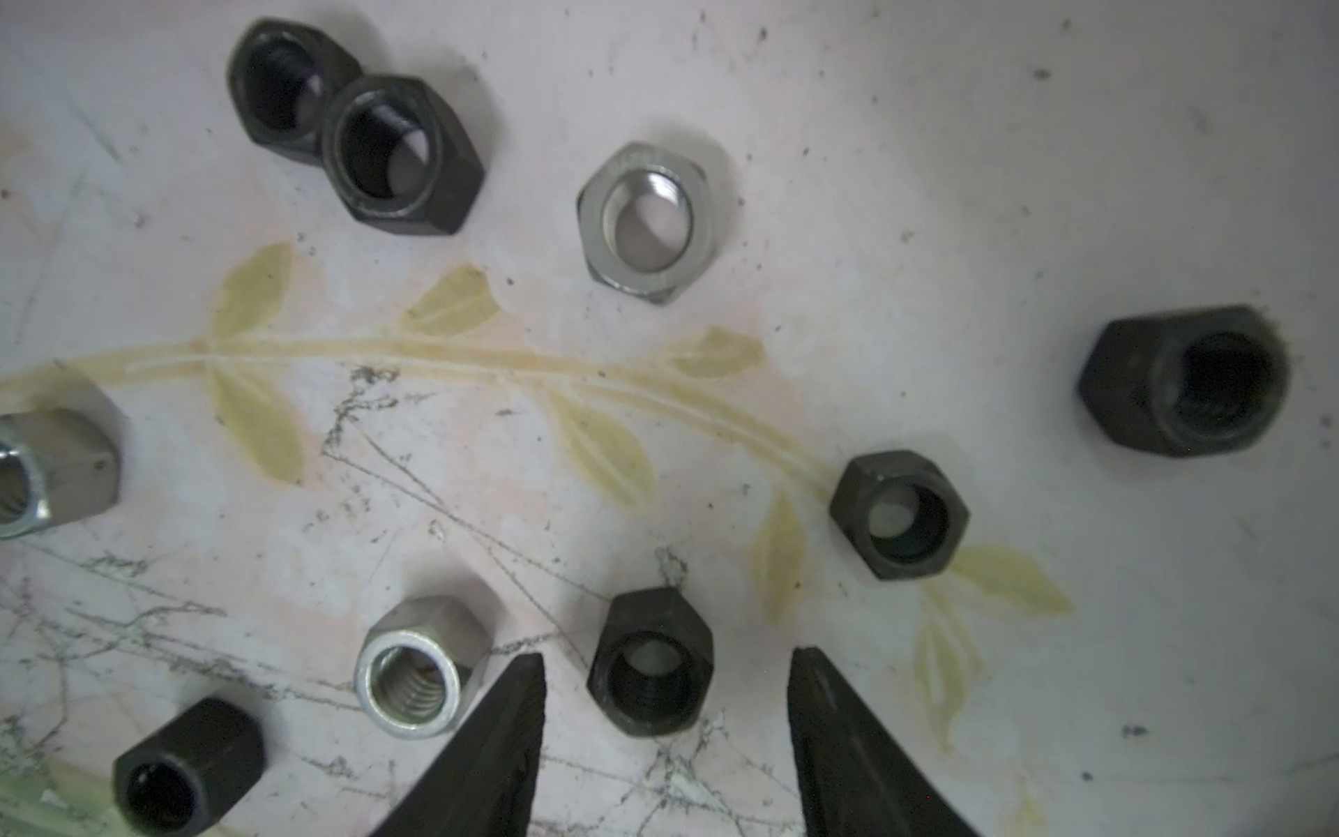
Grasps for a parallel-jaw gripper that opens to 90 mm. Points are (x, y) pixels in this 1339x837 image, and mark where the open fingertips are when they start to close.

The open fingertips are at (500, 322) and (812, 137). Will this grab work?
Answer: Yes

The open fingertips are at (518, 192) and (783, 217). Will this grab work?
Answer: Yes

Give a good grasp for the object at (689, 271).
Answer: [[543, 287], [763, 176]]

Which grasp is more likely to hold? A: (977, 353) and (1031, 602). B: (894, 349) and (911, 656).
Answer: B

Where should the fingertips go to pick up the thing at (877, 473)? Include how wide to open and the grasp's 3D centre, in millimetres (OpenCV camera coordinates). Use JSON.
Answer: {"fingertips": [[821, 599], [964, 414]], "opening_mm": 46, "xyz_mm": [47, 19, 97]}

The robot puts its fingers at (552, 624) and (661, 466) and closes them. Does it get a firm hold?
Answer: No

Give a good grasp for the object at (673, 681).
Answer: [[547, 628], [762, 670]]

